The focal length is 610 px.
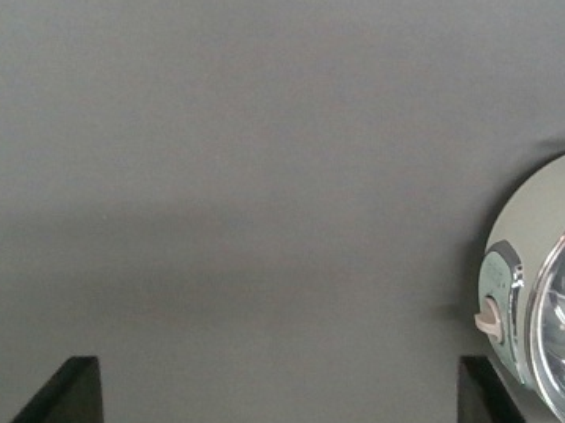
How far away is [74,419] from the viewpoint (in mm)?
143

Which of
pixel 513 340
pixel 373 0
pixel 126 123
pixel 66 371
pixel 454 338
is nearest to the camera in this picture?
pixel 66 371

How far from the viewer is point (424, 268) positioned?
0.60 m

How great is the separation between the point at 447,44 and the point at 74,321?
452 mm

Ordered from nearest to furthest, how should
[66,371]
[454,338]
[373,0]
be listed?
1. [66,371]
2. [373,0]
3. [454,338]

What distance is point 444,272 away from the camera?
601 mm

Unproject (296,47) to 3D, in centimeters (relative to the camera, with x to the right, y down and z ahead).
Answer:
(1.3, -14.9, 54.6)

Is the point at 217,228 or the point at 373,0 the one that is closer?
the point at 373,0

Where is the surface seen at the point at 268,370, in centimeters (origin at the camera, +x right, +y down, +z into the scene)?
(-1.4, 16.1, 63.5)

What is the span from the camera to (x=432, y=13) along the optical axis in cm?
53.3

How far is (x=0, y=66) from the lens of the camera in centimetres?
55.9

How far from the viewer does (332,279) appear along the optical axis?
1.989ft

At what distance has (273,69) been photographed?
0.55 m

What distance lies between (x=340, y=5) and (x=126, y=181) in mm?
259

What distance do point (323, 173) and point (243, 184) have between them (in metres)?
0.08

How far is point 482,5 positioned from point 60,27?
38.3 cm

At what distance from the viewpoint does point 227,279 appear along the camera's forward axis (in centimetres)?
60.9

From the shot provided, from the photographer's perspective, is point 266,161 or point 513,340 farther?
point 266,161

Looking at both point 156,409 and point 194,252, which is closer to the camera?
point 194,252

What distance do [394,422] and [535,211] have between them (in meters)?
0.28

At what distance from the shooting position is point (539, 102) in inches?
21.75

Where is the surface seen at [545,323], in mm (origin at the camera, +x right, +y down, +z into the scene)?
(208, 88, 480)

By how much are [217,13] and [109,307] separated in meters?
0.31
